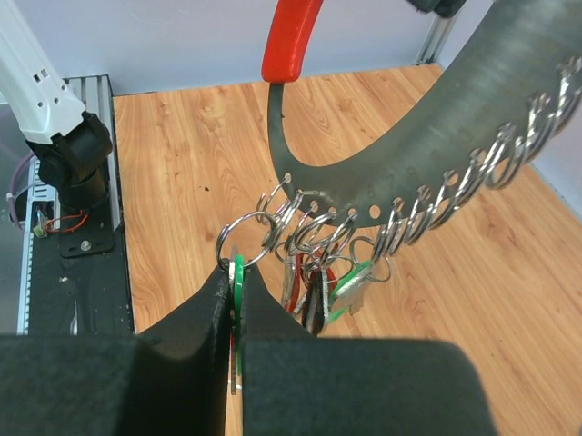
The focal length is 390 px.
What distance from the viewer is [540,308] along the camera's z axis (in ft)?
1.860

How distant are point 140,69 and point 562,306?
80.9cm

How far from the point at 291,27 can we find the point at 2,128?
700 millimetres

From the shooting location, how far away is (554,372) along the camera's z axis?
51.3cm

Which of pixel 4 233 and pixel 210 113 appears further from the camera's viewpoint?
pixel 210 113

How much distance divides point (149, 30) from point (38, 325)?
541mm

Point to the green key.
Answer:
(238, 263)

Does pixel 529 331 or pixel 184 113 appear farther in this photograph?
pixel 184 113

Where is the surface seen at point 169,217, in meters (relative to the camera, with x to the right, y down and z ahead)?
(-0.179, -0.001, 0.564)

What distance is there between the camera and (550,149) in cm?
72.8

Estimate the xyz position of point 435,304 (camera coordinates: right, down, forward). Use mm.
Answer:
(193, 117, 545)

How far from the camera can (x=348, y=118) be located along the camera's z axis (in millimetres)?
755

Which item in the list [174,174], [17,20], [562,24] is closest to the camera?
[562,24]

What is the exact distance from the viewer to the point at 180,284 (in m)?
0.504

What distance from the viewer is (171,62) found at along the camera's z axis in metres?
0.756

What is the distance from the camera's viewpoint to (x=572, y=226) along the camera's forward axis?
2.191ft

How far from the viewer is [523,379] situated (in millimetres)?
502

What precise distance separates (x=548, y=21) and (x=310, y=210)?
0.076 meters

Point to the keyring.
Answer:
(270, 238)
